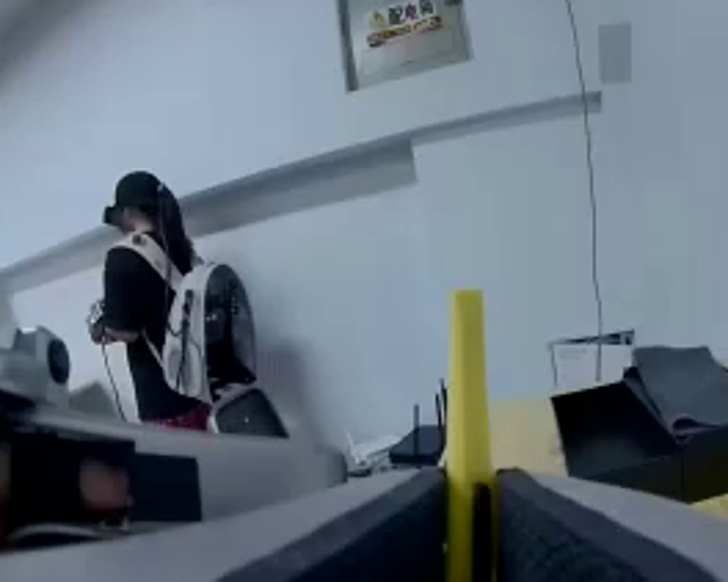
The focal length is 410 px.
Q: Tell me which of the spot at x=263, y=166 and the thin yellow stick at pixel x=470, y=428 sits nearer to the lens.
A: The thin yellow stick at pixel x=470, y=428 is nearer the lens.
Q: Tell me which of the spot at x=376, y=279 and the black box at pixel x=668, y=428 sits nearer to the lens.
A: The black box at pixel x=668, y=428 is nearer the lens.
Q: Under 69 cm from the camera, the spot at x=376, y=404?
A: no
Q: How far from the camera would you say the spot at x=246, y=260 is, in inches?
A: I'd say 72.3 in.
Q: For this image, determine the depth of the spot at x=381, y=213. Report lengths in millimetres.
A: I'd say 1562 mm.
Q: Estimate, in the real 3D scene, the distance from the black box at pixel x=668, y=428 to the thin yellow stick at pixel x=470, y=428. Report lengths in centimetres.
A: Roughly 37.9 cm in a straight line.
